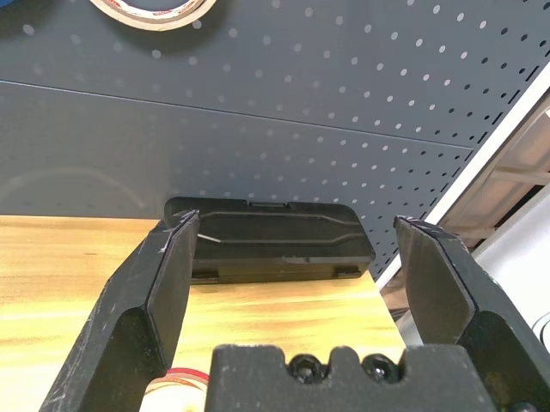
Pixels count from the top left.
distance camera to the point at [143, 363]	80mm
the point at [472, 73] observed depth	306mm
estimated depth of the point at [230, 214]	319mm
